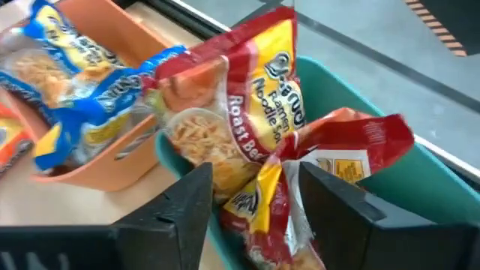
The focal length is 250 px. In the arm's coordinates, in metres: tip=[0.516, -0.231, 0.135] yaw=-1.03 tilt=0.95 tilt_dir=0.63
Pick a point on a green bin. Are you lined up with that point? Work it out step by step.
Green bin: at (420, 196)
Going straight down, the gripper lands at: (262, 176)
Error right in the image ≈ 0.094 m
Error up in the image ≈ 0.004 m
Image right, in the arm's axes = (cos(yaw), sin(yaw)) = (cos(-1.03), sin(-1.03)) = (0.515, -0.857)
Image up, in the arm's axes = (-sin(yaw), cos(yaw)) = (0.857, 0.515)
Move = error right * image right + error up * image up = 0.094 * (0.515, -0.857) + 0.004 * (0.857, 0.515) = (0.052, -0.078) m
Goal = tip + move = (0.516, -0.231) + (0.052, -0.078) = (0.568, -0.309) m
Distance to move = sqrt(0.052^2 + (-0.078)^2) = 0.094 m
Lined up (within 0.02 m)? 0.094 >= 0.02, so no
